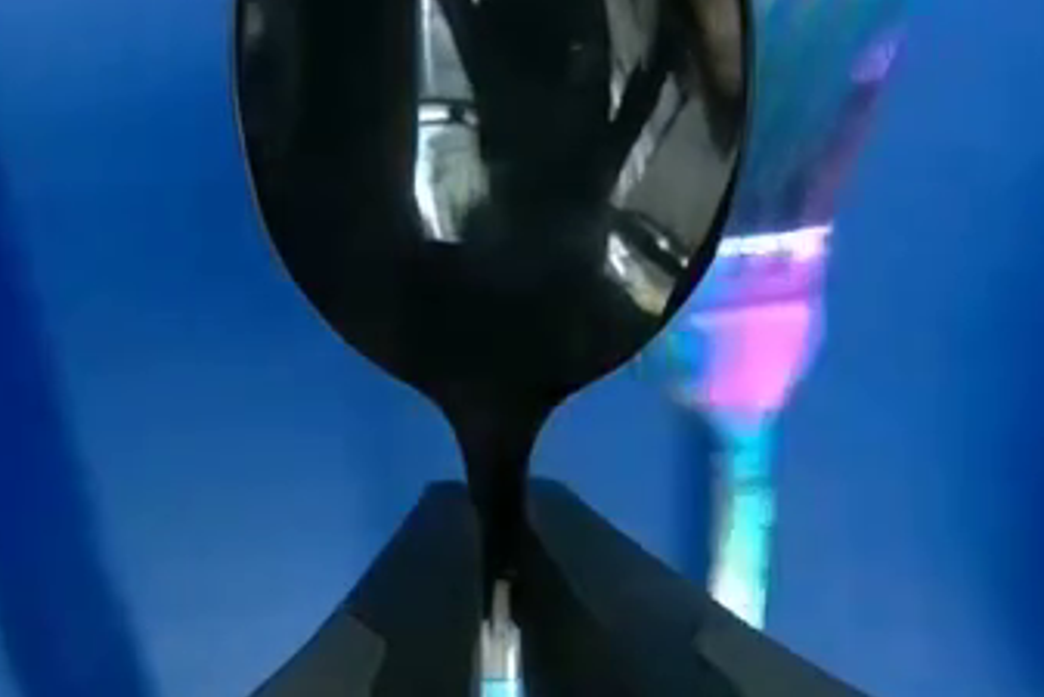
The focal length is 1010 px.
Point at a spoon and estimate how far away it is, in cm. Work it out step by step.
Pixel: (494, 7)
Edges: (255, 187), (729, 187)
Size in the image = 729 - 255 = 474 px
Physical size: about 4.2 cm
Distance = focal length * physical size / size in the image = 1010 * 4.2 / 474 = 8.9 cm
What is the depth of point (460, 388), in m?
0.094
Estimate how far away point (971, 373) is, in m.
0.162
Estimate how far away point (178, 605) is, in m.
0.160
